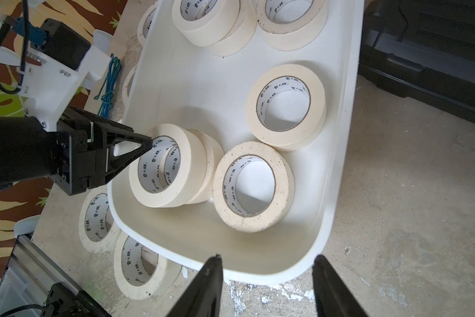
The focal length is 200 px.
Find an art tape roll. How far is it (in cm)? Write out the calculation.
Location: (292, 11)
Endpoints: (256, 14), (327, 14)
Apparent span = 327 - 256 = 71 px
Physical span ≈ 11.4 cm
Distance = focal length · physical span / apparent span = 200 · 11.4 / 71 = 32.1 cm
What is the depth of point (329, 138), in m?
0.283
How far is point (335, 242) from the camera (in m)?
0.260
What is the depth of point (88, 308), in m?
0.373
